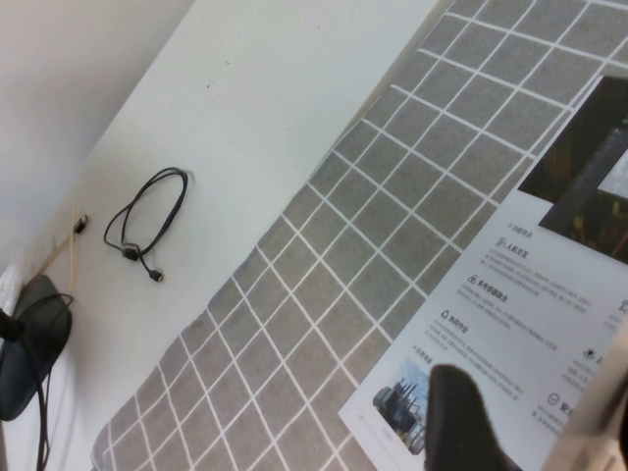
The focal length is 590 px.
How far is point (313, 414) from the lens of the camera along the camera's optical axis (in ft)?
1.42

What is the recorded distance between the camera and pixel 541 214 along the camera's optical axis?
1.193 ft

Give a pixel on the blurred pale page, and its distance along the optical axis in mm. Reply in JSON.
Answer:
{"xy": [604, 411], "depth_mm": 286}

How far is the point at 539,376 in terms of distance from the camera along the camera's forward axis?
311 millimetres

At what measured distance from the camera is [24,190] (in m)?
0.92

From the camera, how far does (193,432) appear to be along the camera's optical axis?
0.51 m

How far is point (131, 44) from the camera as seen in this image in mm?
899

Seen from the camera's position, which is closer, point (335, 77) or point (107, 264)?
point (335, 77)

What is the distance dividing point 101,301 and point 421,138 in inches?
17.99

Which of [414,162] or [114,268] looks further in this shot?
[114,268]

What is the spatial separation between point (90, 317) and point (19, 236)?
306 millimetres

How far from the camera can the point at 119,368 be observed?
25.26 inches

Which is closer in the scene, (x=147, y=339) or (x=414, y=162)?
(x=414, y=162)

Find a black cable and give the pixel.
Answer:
(148, 221)

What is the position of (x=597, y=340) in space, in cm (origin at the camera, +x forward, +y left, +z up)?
(29.8, -14.1, -4.5)

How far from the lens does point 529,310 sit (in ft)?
1.09

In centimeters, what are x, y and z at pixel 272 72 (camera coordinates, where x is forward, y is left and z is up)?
(70.7, 4.7, 20.9)

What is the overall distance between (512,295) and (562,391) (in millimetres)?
65

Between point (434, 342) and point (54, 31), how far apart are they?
0.73m
